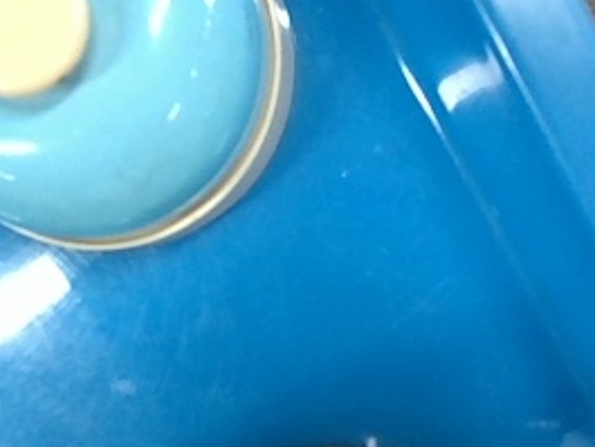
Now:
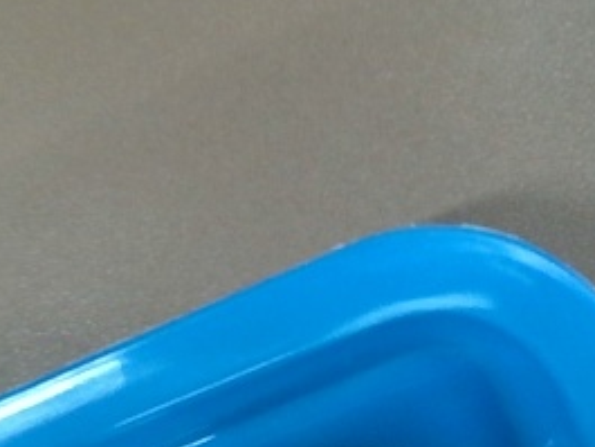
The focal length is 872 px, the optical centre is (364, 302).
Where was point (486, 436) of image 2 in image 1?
out of view
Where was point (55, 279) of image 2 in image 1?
out of view
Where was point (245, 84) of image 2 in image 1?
out of view
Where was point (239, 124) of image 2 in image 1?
out of view
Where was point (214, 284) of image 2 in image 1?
out of view
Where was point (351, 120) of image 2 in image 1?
out of view
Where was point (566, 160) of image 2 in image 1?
out of view
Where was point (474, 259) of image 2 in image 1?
out of view
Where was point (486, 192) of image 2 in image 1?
out of view
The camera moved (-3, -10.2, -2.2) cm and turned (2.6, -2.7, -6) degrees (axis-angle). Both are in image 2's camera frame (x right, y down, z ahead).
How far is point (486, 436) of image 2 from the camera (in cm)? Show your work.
Match in image 1: out of view, so can't triangulate
Estimated depth ~ 17.4 cm
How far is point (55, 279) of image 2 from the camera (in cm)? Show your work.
Match in image 1: out of view, so can't triangulate
Estimated depth ~ 18.4 cm
